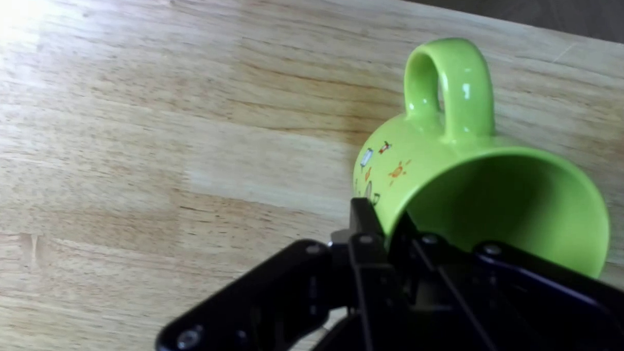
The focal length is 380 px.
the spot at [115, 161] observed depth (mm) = 246
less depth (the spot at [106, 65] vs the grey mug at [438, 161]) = Grey mug not found
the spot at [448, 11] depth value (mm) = 220
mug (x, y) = [457, 141]
